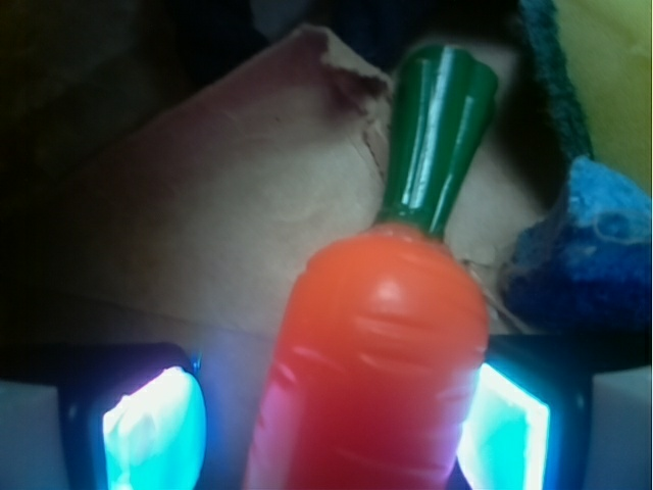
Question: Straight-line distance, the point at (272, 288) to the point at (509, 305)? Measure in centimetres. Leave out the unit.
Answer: 4.7

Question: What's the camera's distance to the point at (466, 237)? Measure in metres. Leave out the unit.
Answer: 0.070

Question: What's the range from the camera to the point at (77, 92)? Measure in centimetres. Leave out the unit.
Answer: 6.5

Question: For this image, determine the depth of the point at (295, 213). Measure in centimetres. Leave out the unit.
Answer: 6.9

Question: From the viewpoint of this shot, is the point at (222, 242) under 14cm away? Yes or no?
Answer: Yes

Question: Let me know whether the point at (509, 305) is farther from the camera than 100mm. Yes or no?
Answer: No

